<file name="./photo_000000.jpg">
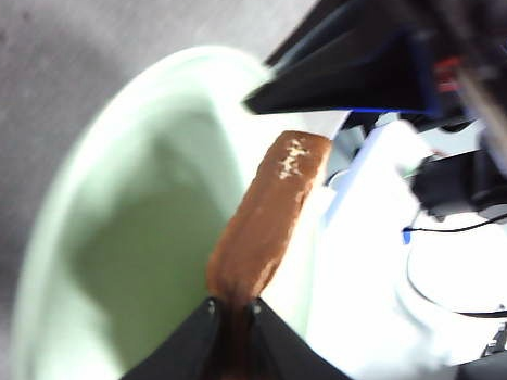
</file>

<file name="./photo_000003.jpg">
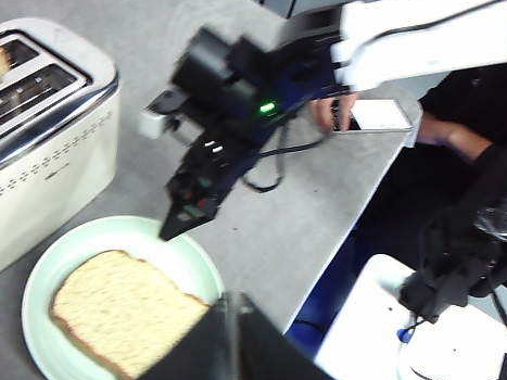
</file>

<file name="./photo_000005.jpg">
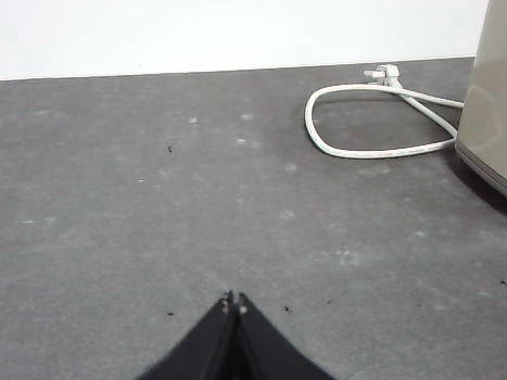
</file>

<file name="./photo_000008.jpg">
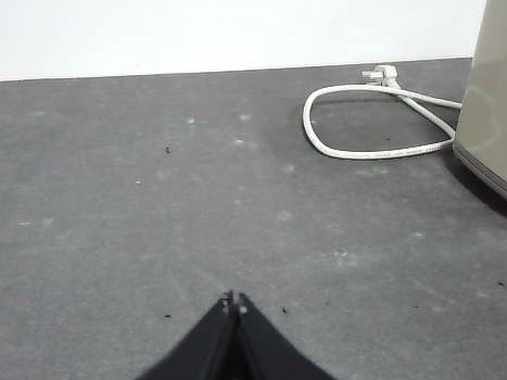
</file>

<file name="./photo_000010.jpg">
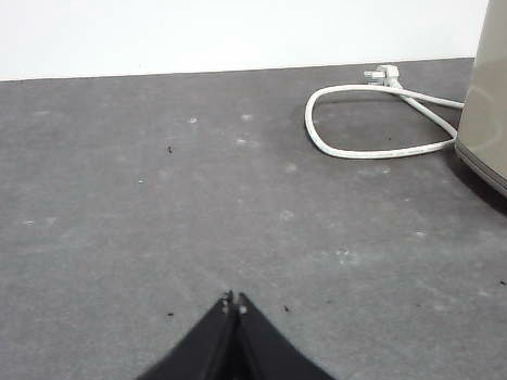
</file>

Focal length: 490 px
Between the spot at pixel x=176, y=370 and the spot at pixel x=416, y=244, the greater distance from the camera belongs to the spot at pixel x=416, y=244.
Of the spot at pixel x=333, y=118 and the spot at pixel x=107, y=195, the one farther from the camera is the spot at pixel x=333, y=118.
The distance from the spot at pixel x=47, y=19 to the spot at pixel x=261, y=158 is 41 cm.
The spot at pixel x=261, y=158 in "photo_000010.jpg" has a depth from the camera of 50 cm.
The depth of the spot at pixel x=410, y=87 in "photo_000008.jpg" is 69 cm.
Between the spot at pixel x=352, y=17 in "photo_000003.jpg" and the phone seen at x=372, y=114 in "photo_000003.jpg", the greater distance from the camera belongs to the phone seen at x=372, y=114 in "photo_000003.jpg".
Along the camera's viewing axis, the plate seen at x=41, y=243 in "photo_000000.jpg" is 17 cm out.
